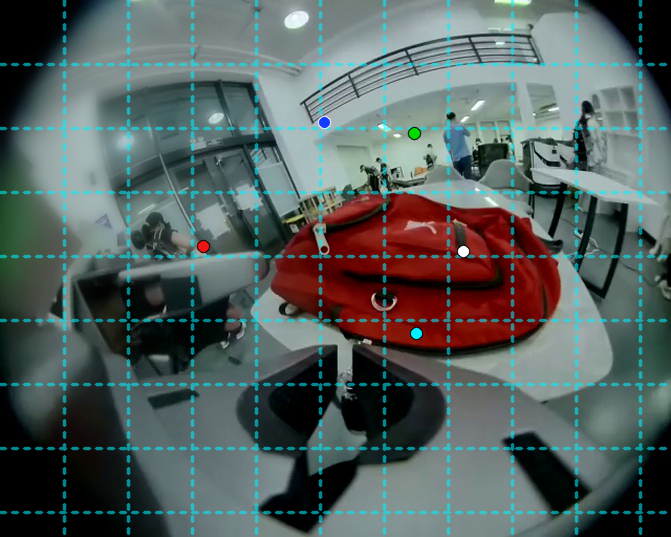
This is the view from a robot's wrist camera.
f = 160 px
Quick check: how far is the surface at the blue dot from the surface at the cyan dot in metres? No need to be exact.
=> The surface at the blue dot and the surface at the cyan dot sit about 5.0 meters from each other.
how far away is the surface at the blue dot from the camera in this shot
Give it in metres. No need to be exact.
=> The camera sees the surface at the blue dot at a depth of 3.3 meters.
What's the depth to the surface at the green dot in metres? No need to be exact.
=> In camera coordinates, the surface at the green dot has a depth of 3.9 meters.
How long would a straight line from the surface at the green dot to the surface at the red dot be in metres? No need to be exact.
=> The 3D distance between the surface at the green dot and the surface at the red dot comes to 6.3 meters.
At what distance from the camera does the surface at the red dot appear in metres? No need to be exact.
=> The surface at the red dot lies at roughly 2.2 meters from the camera.
